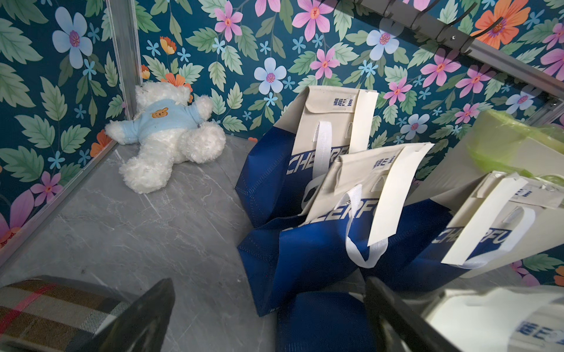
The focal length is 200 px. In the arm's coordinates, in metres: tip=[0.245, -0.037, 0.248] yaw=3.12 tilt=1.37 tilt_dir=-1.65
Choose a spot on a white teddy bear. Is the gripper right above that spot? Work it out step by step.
White teddy bear: at (177, 137)
Where the gripper would land: below the image
Gap right in the image ≈ -0.160 m
Gap up in the image ≈ 0.325 m
Image right, in the arm's axes = (cos(yaw), sin(yaw)) = (cos(3.12), sin(3.12)) = (-1.000, 0.022)
Image up, in the arm's axes = (-sin(yaw), cos(yaw)) = (-0.022, -1.000)
Move = gap right · image right + gap up · image up = -0.160 · (-1.000, 0.022) + 0.325 · (-0.022, -1.000) = (0.153, -0.329) m
New position = tip + move = (0.245, -0.037) + (0.153, -0.329) = (0.398, -0.366) m
Length of the move = √(0.153² + (-0.329)²) = 0.363 m
Lined up (within 0.02 m)? 0.363 ≥ 0.02, so no
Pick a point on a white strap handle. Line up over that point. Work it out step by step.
White strap handle: at (476, 262)
Where the gripper would land: below the image
Gap right in the image ≈ 0.343 m
Gap up in the image ≈ 0.112 m
Image right, in the arm's axes = (cos(yaw), sin(yaw)) = (cos(3.12), sin(3.12)) = (-1.000, 0.022)
Image up, in the arm's axes = (-sin(yaw), cos(yaw)) = (-0.022, -1.000)
Move = gap right · image right + gap up · image up = 0.343 · (-1.000, 0.022) + 0.112 · (-0.022, -1.000) = (-0.345, -0.104) m
New position = tip + move = (0.245, -0.037) + (-0.345, -0.104) = (-0.100, -0.141) m
Length of the move = √((-0.345)² + (-0.104)²) = 0.360 m
Lined up already (within 0.02 m)? 0.360 ≥ 0.02, so no
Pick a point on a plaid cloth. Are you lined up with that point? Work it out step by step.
Plaid cloth: at (51, 316)
Where the gripper would land: below the image
Gap right in the image ≈ -0.182 m
Gap up in the image ≈ 0.033 m
Image right, in the arm's axes = (cos(yaw), sin(yaw)) = (cos(3.12), sin(3.12)) = (-1.000, 0.022)
Image up, in the arm's axes = (-sin(yaw), cos(yaw)) = (-0.022, -1.000)
Move = gap right · image right + gap up · image up = -0.182 · (-1.000, 0.022) + 0.033 · (-0.022, -1.000) = (0.181, -0.037) m
New position = tip + move = (0.245, -0.037) + (0.181, -0.037) = (0.426, -0.074) m
Length of the move = √(0.181² + (-0.037)²) = 0.185 m
Lined up (within 0.02 m)? 0.185 ≥ 0.02, so no
